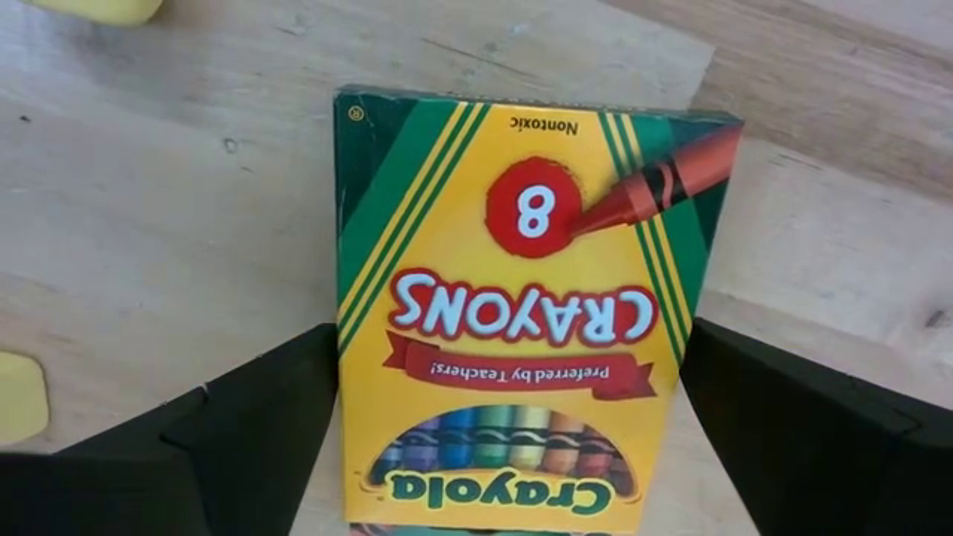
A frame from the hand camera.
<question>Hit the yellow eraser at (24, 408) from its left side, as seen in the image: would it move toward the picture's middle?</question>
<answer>yes</answer>
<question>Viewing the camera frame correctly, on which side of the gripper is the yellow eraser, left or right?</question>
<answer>left</answer>
